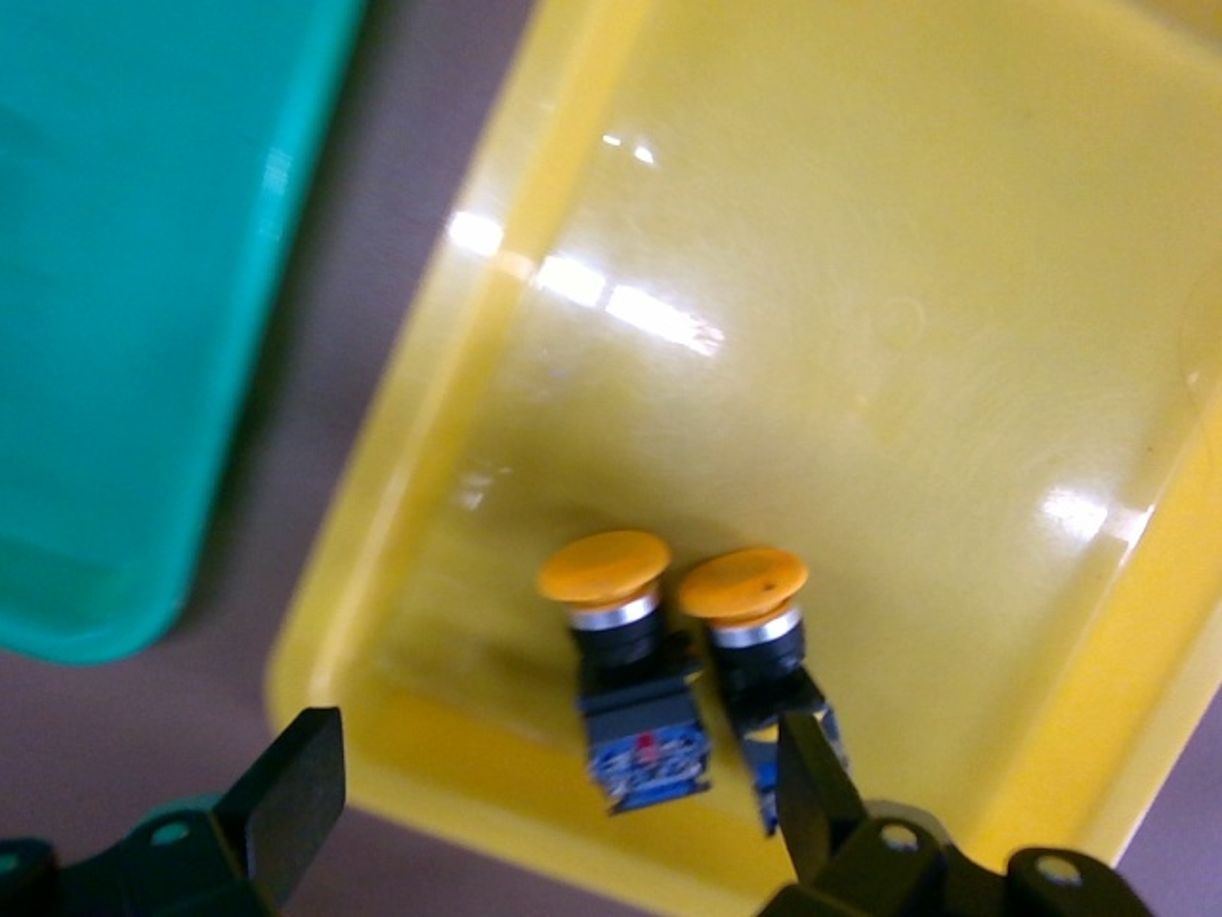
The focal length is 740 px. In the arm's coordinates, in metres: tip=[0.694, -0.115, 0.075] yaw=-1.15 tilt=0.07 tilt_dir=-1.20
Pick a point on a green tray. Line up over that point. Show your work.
Green tray: at (163, 125)
Where the gripper would land: (563, 640)
Gap right in the image ~ -0.109 m
Gap up in the image ~ 0.150 m
Image right, in the arm's axes = (cos(yaw), sin(yaw)) = (cos(-1.15), sin(-1.15)) = (0.408, -0.913)
Image up, in the arm's axes = (-sin(yaw), cos(yaw)) = (0.913, 0.408)
Move = gap right * image right + gap up * image up = -0.109 * (0.408, -0.913) + 0.150 * (0.913, 0.408) = (0.092, 0.161) m
Goal = tip + move = (0.694, -0.115) + (0.092, 0.161) = (0.786, 0.046) m
Length of the move = sqrt(0.092**2 + 0.161**2) = 0.185 m
Lined up before moving (within 0.02 m)? 0.185 >= 0.02, so no
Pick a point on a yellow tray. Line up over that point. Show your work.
Yellow tray: at (846, 285)
Where the gripper would land: (563, 640)
Gap right in the image ~ 0.088 m
Gap up in the image ~ 0.104 m
Image right, in the arm's axes = (cos(yaw), sin(yaw)) = (cos(-1.15), sin(-1.15)) = (0.408, -0.913)
Image up, in the arm's axes = (-sin(yaw), cos(yaw)) = (0.913, 0.408)
Move = gap right * image right + gap up * image up = 0.088 * (0.408, -0.913) + 0.104 * (0.913, 0.408) = (0.131, -0.038) m
Goal = tip + move = (0.694, -0.115) + (0.131, -0.038) = (0.825, -0.153) m
Length of the move = sqrt(0.131**2 + (-0.038)**2) = 0.136 m
Lined up before moving (within 0.02 m)? 0.136 >= 0.02, so no
